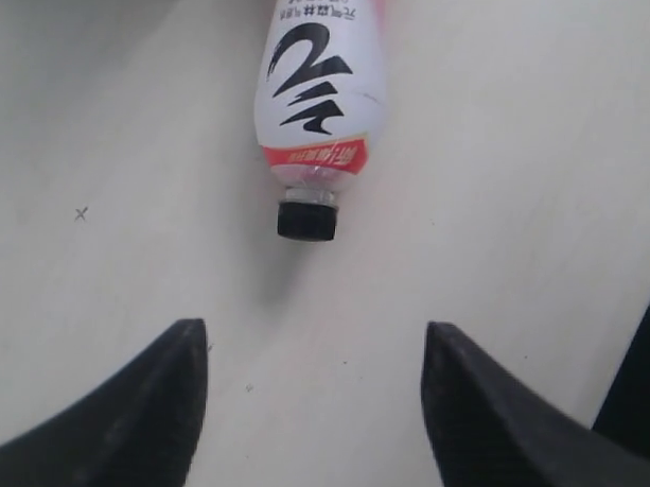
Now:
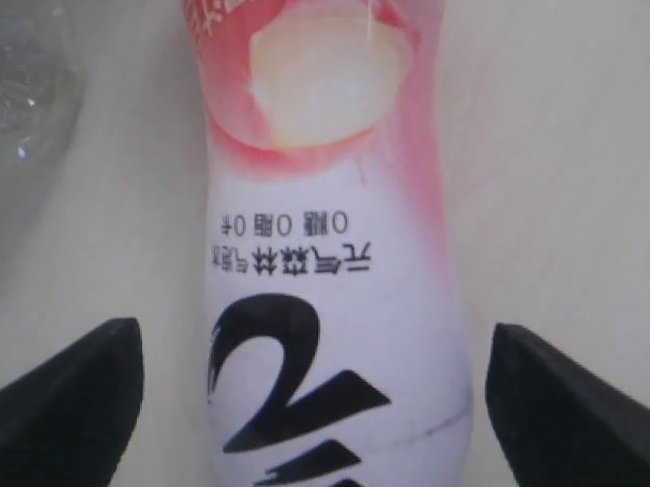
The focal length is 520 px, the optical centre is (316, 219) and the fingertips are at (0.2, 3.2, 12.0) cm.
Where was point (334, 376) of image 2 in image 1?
[331, 57]
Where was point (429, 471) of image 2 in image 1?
[364, 112]
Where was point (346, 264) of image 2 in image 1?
[344, 15]
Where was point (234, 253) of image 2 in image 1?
[294, 9]
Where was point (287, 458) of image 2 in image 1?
[306, 89]
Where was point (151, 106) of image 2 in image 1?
out of view
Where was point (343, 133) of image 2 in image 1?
out of view
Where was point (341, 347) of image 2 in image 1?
[338, 46]
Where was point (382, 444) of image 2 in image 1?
[346, 89]
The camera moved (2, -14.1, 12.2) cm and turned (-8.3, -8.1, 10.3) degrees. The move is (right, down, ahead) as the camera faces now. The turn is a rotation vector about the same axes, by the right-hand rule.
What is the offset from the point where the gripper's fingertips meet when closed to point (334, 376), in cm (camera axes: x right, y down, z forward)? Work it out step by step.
Same point in image 1: (331, 57)
Lens distortion: small
Without the rotation = (331, 57) rotated by (8.3, 8.1, -10.3) degrees = (370, -39)
Shift in y = -39 - 376 = -415 px
Pixels from centre = -39 - 219 = -258 px
Depth = (focal length × move down - pixels from centre × move ahead) / shift = (520 × (-14.1) - (-258) × 12.2) / (-415) = (-7332 - (-3147.6)) / (-415) = -4184.4 / (-415) = 10.1 cm
Right of the camera = (x - centre x) × depth / focal length = (334 - 316) × 10.1 / 520 = 0.3 cm
Down from the camera = (y - centre y) × depth / focal length = (376 - 219) × 10.1 / 520 = 3.0 cm
Offset = (right, down, depth) - fingertips = (0.3, 3.0, 10.1) - (0.2, 3.2, 12.0) = (0.1, -0.2, -1.9) cm
Is that point where the fingertips would close? yes
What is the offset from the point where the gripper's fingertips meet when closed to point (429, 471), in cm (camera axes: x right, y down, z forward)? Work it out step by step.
Same point in image 1: (364, 112)
Lens distortion: small
Without the rotation = (364, 112) rotated by (8.3, 8.1, -10.3) degrees = (415, 13)
Shift in y = 13 - 471 = -458 px
Pixels from centre = 13 - 219 = -206 px
Depth = (focal length × move down - pixels from centre × move ahead) / shift = (520 × (-14.1) - (-206) × 12.2) / (-458) = (-7332 - (-2513.2)) / (-458) = -4818.8 / (-458) = 10.5 cm
Right of the camera = (x - centre x) × depth / focal length = (429 - 316) × 10.5 / 520 = 2.3 cm
Down from the camera = (y - centre y) × depth / focal length = (471 - 219) × 10.5 / 520 = 5.1 cm
Offset = (right, down, depth) - fingertips = (2.3, 5.1, 10.5) - (0.2, 3.2, 12.0) = (2.1, 1.9, -1.5) cm
Is that point where the fingertips would close? maybe
